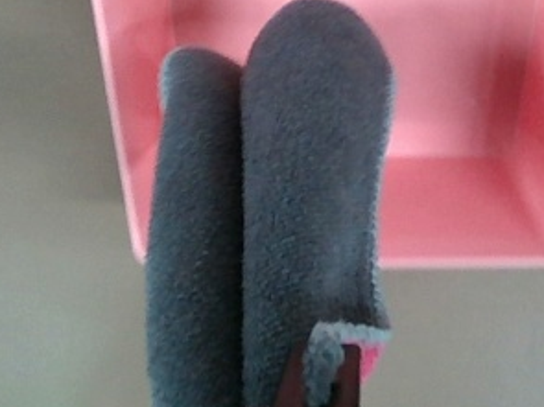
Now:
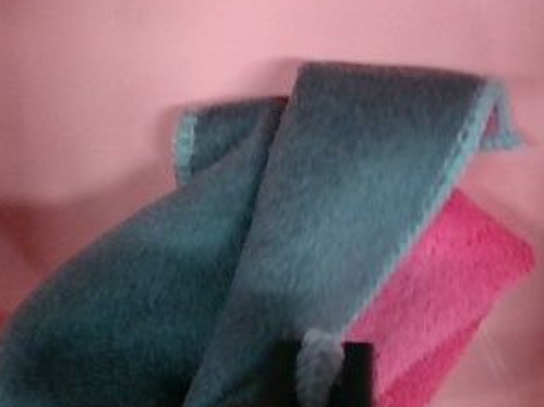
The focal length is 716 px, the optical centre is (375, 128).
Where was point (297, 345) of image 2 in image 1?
on the gripper
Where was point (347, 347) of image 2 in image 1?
on the gripper
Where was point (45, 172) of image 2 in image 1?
out of view
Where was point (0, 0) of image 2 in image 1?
out of view
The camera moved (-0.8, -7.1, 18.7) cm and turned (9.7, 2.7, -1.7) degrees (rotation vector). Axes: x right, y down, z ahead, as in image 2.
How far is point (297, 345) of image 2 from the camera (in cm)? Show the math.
Match in image 1: it moves with the camera, so can't triangulate
Estimated depth ~ 15.3 cm
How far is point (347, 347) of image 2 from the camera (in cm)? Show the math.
Match in image 1: it moves with the camera, so can't triangulate
Estimated depth ~ 15.5 cm
